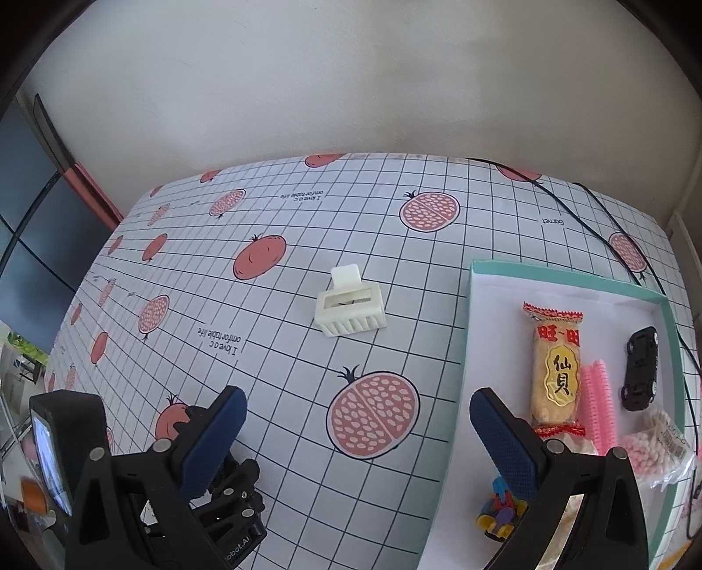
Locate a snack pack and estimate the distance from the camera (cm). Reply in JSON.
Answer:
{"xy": [555, 368], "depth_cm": 14.0}

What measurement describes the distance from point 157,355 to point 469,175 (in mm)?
448

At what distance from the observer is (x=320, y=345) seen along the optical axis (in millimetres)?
223

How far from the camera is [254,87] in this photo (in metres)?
0.353

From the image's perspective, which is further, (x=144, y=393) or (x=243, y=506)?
(x=144, y=393)

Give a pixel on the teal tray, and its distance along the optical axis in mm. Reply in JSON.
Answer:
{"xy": [478, 281], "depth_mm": 206}

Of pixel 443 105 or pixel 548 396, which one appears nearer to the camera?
pixel 548 396

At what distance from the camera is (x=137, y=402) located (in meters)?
0.236

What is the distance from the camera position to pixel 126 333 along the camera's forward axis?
30.1cm

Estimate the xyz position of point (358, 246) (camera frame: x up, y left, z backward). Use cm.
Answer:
(6.5, -0.2, -26.8)

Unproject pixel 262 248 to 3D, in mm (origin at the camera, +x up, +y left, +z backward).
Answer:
(73, 111, -302)

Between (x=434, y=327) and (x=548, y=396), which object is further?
(x=434, y=327)

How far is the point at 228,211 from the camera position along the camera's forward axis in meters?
0.369

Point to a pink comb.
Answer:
(597, 404)

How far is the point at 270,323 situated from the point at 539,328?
8.94 inches

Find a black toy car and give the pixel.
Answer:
[641, 368]

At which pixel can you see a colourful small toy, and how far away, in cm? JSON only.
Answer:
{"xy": [500, 518], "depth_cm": 10.2}

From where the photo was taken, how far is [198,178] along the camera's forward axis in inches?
19.38

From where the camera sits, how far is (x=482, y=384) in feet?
0.572

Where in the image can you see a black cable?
(621, 231)

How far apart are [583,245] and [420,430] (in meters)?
0.256

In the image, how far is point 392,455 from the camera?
168 millimetres

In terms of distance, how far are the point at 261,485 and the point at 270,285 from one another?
0.191 metres
